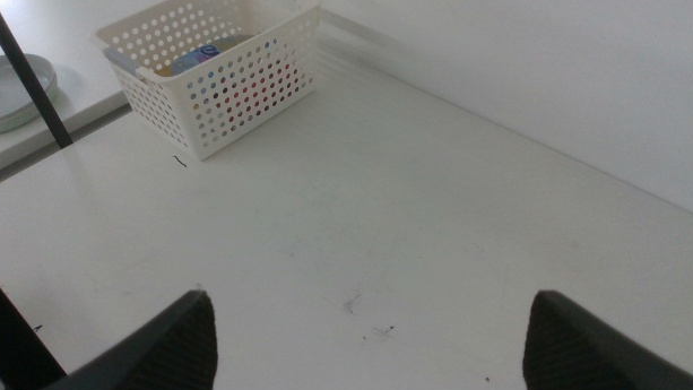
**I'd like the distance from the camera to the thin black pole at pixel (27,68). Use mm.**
About 621 millimeters

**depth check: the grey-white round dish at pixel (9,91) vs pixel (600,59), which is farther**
The grey-white round dish at pixel (9,91)

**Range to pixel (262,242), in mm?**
About 603 millimeters

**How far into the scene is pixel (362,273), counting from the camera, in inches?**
About 22.5 inches

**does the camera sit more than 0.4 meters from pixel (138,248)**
Yes

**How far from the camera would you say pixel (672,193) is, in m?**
About 0.636 meters

